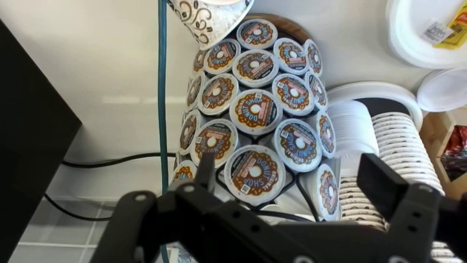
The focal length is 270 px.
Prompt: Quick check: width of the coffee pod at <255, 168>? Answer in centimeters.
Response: 5.0 centimeters

